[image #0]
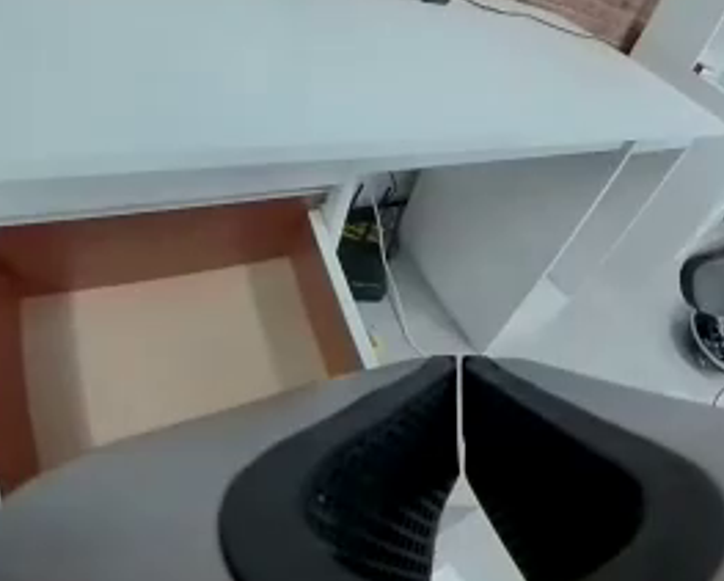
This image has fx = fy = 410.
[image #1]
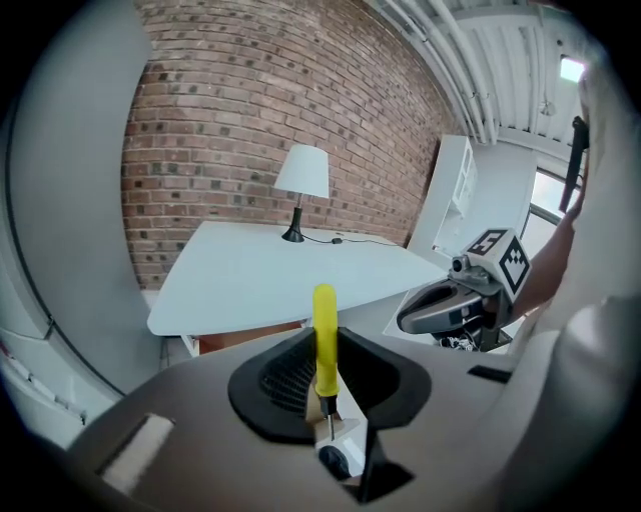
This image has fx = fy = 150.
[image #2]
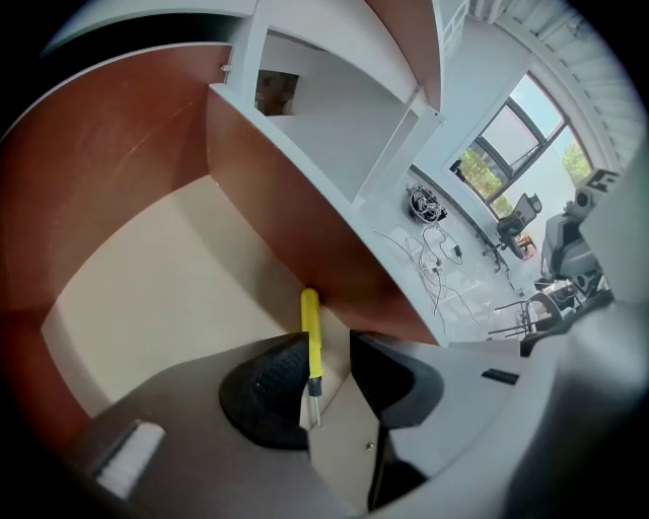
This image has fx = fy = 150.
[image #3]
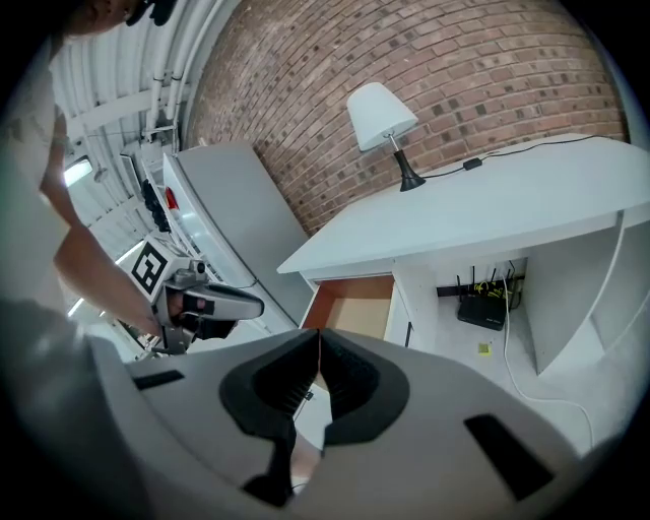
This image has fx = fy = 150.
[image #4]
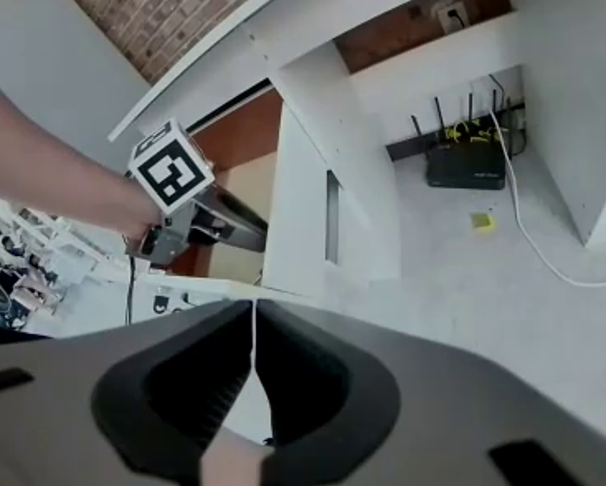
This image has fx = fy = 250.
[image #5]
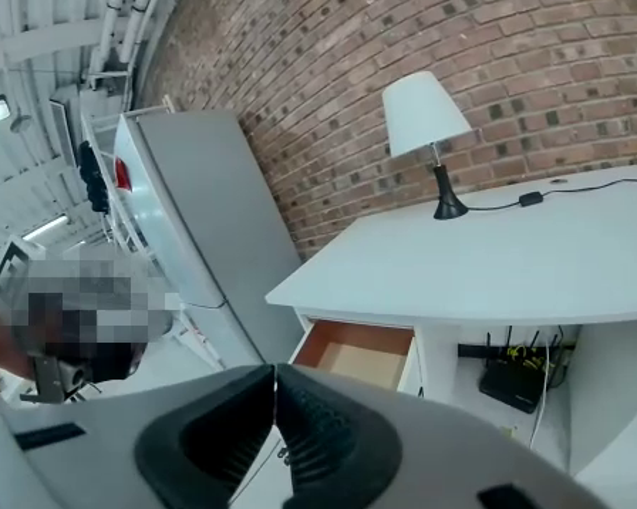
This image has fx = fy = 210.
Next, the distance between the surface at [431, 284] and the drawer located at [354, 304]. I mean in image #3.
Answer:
Roughly 42 centimetres
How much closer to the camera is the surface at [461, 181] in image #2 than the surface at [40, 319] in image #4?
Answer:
60 centimetres
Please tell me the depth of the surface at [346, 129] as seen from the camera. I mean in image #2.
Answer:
Roughly 48 centimetres
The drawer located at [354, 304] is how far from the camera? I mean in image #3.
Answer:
Roughly 54 centimetres
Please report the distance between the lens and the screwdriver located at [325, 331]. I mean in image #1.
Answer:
Roughly 11 centimetres
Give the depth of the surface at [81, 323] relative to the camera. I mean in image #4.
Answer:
Roughly 194 centimetres
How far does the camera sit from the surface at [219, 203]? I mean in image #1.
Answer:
Roughly 61 centimetres
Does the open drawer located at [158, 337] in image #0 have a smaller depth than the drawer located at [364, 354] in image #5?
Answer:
Yes
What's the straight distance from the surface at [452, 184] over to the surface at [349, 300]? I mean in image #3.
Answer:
Roughly 50 centimetres
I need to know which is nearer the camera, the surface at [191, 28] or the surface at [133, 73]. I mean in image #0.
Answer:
The surface at [133, 73]
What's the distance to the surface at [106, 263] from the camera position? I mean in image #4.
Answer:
Roughly 109 centimetres
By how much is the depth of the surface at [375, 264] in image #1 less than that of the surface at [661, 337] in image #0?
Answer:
67 centimetres
